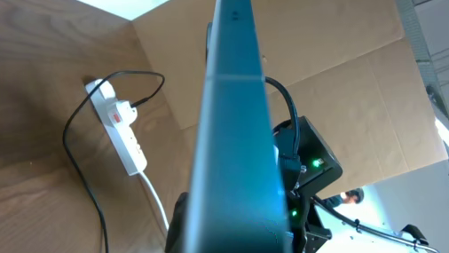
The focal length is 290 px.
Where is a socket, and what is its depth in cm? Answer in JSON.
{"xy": [122, 132], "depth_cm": 59.6}
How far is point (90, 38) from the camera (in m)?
0.68
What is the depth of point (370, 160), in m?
0.94
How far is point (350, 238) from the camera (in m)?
0.33
